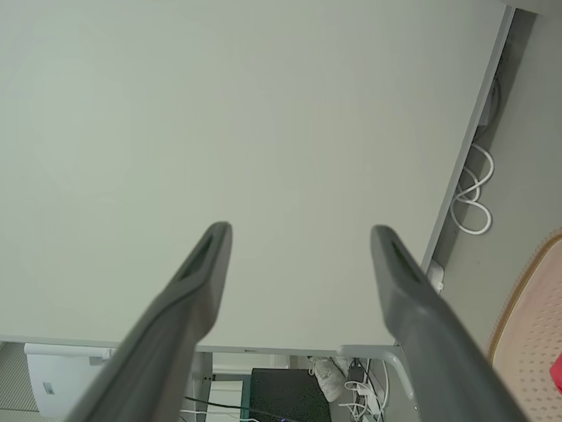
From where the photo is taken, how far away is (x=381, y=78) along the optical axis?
0.65m

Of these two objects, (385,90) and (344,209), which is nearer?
(385,90)

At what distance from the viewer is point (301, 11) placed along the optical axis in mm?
603

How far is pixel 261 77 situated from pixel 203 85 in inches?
4.32

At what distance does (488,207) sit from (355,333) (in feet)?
1.61

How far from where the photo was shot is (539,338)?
0.46 metres

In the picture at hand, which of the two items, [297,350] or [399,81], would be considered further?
[297,350]

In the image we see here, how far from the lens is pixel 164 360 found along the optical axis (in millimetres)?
67

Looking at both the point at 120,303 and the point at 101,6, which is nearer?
the point at 101,6

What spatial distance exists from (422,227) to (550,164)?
299 mm

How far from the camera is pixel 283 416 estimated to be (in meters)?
1.78

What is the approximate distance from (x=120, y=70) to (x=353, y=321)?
0.80 meters

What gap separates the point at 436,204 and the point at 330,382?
1065mm

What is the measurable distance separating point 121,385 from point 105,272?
88.5 centimetres

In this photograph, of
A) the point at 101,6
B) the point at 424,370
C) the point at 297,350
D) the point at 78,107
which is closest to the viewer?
the point at 424,370

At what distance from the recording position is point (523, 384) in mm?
464

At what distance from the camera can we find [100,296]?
2.884 ft

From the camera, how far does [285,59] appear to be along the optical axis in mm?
638

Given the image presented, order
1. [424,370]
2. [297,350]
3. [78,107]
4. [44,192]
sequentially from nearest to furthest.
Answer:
[424,370]
[78,107]
[44,192]
[297,350]

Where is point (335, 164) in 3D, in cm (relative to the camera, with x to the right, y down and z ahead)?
(11.7, -9.9, 73.1)

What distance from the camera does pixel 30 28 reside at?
60.6cm

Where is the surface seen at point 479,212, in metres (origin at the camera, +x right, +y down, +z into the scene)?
(0.451, 0.003, 0.756)

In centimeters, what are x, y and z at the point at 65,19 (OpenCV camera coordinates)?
(-36.5, -32.4, 60.3)
